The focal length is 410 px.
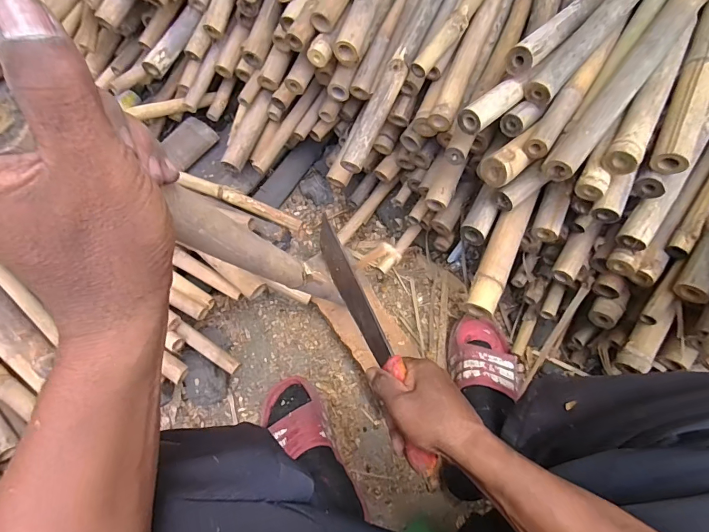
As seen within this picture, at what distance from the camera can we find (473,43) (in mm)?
581

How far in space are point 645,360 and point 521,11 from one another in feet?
1.739

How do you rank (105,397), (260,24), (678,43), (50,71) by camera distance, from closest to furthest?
(50,71)
(105,397)
(678,43)
(260,24)

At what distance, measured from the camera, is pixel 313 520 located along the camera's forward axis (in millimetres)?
347

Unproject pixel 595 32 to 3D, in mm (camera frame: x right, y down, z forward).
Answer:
(292, -283, 493)

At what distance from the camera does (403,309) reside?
759mm

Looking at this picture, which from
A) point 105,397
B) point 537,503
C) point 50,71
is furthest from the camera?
point 537,503

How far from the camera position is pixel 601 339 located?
2.170 feet

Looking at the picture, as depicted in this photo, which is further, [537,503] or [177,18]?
[177,18]

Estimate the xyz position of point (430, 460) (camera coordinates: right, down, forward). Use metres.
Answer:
(0.077, 0.197, 0.412)

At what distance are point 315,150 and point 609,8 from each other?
0.522m

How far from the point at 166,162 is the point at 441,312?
24.57 inches

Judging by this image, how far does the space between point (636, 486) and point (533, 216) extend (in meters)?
0.339

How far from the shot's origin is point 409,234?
711 mm

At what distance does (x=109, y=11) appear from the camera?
2.239 ft

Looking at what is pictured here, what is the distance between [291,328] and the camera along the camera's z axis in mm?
752

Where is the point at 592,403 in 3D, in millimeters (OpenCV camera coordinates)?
(278, 161, 475)

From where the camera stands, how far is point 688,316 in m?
0.540

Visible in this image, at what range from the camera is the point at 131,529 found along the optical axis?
0.209 metres

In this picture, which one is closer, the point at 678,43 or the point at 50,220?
the point at 50,220

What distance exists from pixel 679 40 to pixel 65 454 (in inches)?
27.99

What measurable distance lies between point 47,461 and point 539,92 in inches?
22.15

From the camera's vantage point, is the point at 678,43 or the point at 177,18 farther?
the point at 177,18
